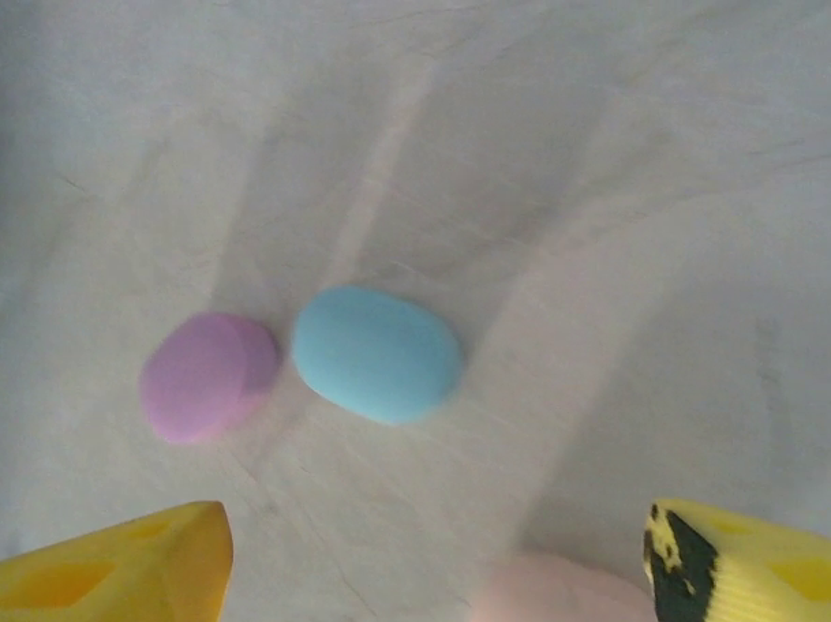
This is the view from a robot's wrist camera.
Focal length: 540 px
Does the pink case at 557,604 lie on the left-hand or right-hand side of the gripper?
right

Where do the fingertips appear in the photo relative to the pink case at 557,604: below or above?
Above

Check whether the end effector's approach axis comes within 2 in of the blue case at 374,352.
Yes

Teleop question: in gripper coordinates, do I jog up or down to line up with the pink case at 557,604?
down

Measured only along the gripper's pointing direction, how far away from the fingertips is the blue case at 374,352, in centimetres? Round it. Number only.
9

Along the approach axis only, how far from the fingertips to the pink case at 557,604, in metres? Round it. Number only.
0.04

